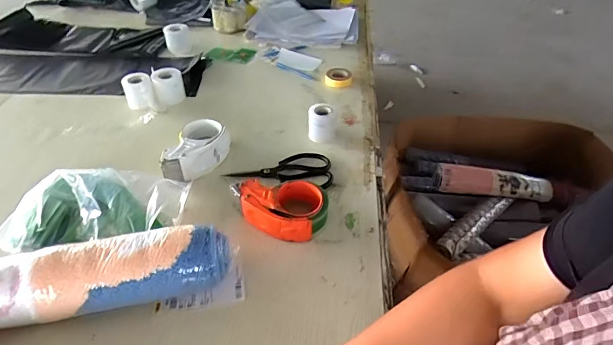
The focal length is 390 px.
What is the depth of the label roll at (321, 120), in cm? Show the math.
Edge pixels: (321, 103), (321, 143)
Actual size ≈ 8.7 cm
Apparent size = 143 − 103 = 40 px
Depth = focal length × actual size ÷ apparent size = 390 × 8.7 ÷ 40 = 84.8 cm
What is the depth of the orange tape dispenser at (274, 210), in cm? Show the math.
Edge pixels: (234, 194), (328, 197)
Actual size ≈ 16.0 cm
Apparent size = √((328 − 234)² + (197 − 194)²) = 94 px
Depth = focal length × actual size ÷ apparent size = 390 × 16.0 ÷ 94 = 66.4 cm
